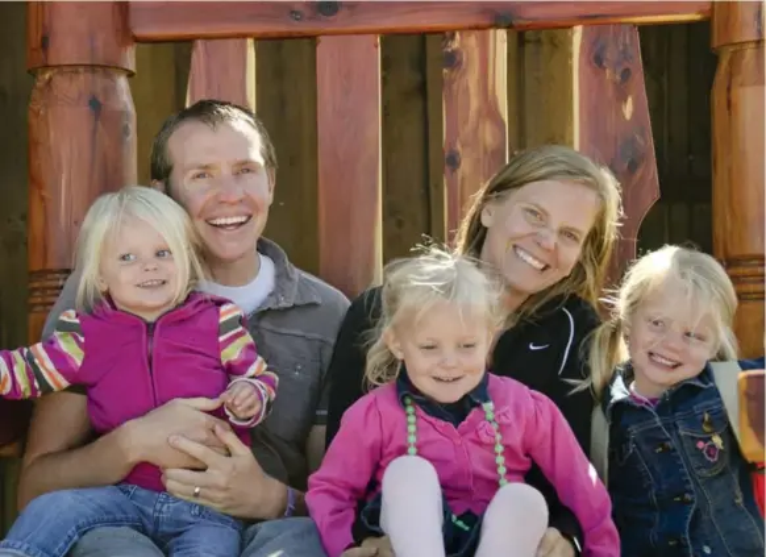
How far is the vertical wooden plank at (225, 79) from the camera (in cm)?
319.7
